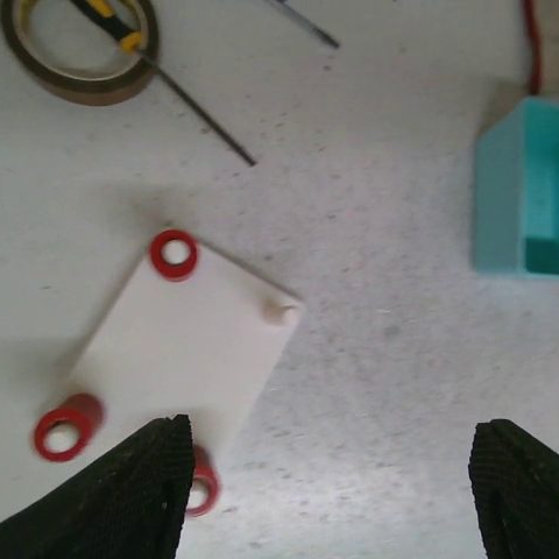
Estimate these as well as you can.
1. Is the teal bin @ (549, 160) still farther away than 24 cm along the line the tool tip is pointing? Yes or no?
yes
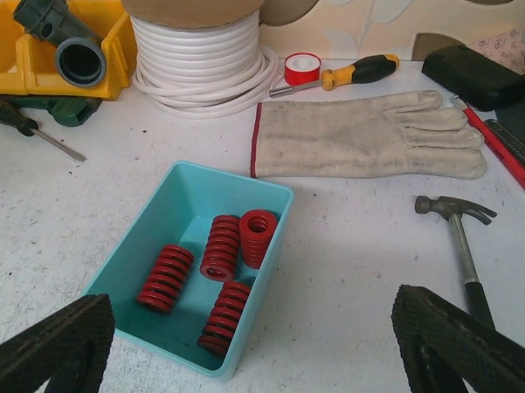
2. Is the beige work glove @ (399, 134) still farther away than 40 cm along the line the tool tip is pointing? Yes or no?
no
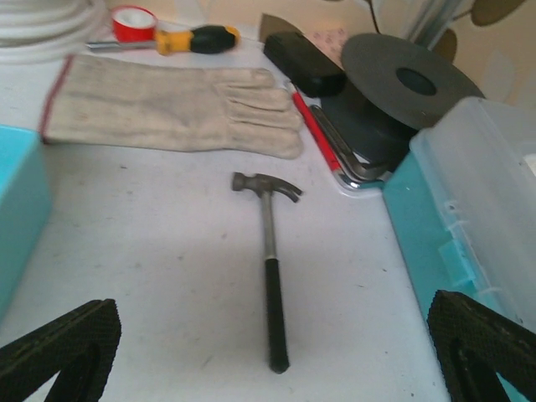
3. Is the hammer still farther away than 30 cm along the line the tool tip is pointing? Yes or no?
no
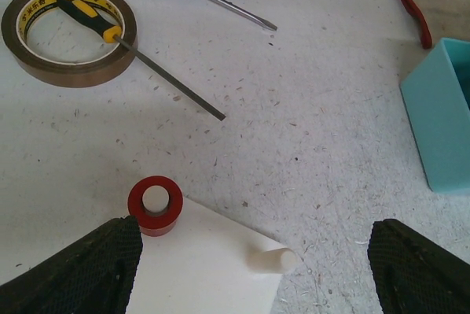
4. Is the tape roll @ (34, 2) still farther away than 8 cm along the line the tool tip is pointing? Yes or no?
yes
